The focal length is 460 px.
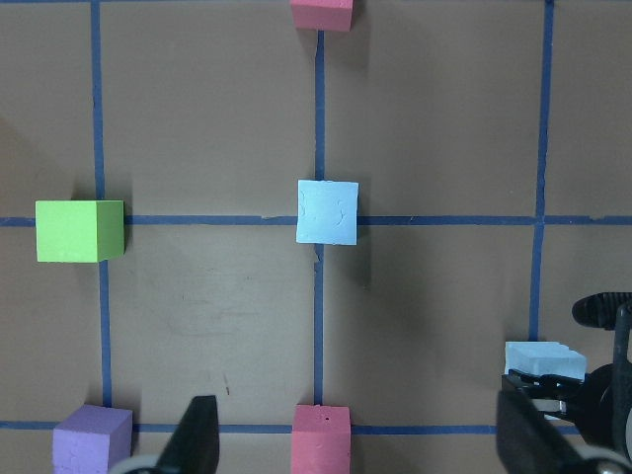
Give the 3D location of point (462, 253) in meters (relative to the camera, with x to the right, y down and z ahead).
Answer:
(0.158, 0.016, 0.503)

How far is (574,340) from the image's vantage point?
51.0 cm

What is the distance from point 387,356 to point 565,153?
294 millimetres

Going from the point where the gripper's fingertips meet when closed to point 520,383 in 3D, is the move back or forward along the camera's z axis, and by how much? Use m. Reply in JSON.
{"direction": "forward", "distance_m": 0.238}

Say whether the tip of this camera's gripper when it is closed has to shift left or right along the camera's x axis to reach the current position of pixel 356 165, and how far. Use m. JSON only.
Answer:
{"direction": "right", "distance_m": 0.029}

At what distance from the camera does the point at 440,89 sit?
48.8 cm

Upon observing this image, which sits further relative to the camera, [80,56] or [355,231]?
[80,56]

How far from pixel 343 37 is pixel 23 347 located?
494 millimetres

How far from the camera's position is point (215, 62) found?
0.488 metres

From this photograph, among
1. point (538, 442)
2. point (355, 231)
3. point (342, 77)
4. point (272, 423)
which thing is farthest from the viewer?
point (272, 423)

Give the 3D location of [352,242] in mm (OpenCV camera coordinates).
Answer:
(33, 3, 445)

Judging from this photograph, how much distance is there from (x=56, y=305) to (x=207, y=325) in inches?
6.73

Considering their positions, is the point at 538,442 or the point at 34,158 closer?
the point at 538,442

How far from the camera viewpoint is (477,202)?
1.634 ft

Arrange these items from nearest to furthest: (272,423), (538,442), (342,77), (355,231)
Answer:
1. (538,442)
2. (355,231)
3. (342,77)
4. (272,423)

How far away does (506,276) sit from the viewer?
0.504m

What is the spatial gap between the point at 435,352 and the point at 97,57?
0.489m

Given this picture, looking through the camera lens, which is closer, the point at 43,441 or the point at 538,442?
the point at 538,442

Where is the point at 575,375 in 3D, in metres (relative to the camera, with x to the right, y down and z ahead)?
(0.252, 0.134, 0.449)

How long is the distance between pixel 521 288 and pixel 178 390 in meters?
0.401

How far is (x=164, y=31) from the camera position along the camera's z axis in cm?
48.6

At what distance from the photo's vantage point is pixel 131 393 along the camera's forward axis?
1.706ft

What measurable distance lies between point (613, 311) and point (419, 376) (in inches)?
9.38

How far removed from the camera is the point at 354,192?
0.437m

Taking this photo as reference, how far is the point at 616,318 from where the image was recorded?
317mm

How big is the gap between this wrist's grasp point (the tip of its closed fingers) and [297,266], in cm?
34.8

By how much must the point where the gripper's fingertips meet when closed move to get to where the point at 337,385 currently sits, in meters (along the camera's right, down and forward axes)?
(0.009, 0.108, 0.356)
